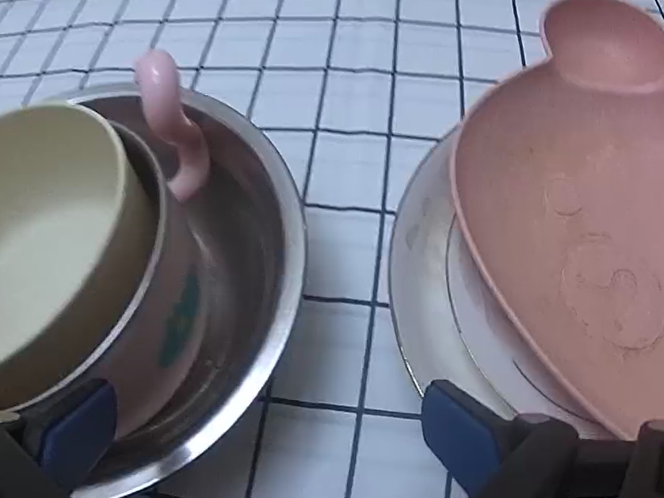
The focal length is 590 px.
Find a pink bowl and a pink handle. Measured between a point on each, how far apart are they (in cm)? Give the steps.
Pink bowl: at (646, 238), depth ~ 22.6 cm
Pink handle: at (154, 70), depth ~ 22.1 cm
Offset in the image plane ~ 22.3 cm
Depth offset = 22.6 - 22.1 = 0.5 cm
Straight-line distance = sqrt(offset in the image plane**2 + depth offset**2) = sqrt(22.3**2 + 0.5**2) = 22.3 cm
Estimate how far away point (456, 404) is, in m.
0.11
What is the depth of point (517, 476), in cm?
7.5
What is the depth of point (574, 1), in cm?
25.7
